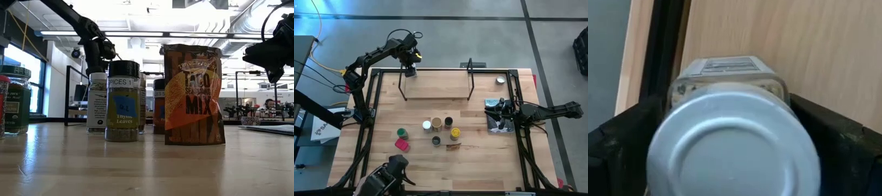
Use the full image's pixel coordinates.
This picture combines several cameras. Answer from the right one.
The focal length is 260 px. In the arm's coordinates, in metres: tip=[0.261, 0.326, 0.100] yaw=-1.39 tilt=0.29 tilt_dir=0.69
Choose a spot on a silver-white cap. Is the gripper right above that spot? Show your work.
Silver-white cap: pixel (733, 146)
Spot straight below the gripper: (722, 105)
Gap right in the image: about 0.005 m
Gap up in the image: about 0.002 m
Image right, in the arm's axes = (cos(yaw), sin(yaw)) = (cos(-1.39), sin(-1.39)) = (0.180, -0.984)
Image up, in the arm's axes = (-sin(yaw), cos(yaw)) = (0.984, 0.180)
Move = gap right * image right + gap up * image up = 0.005 * (0.180, -0.984) + 0.002 * (0.984, 0.180) = (0.003, -0.005) m
New position = tip + move = (0.261, 0.326) + (0.003, -0.005) = (0.264, 0.321) m
Length of the move = sqrt(0.003^2 + (-0.005)^2) = 0.006 m
Lined up (within 0.02 m)? 0.006 < 0.02, so yes
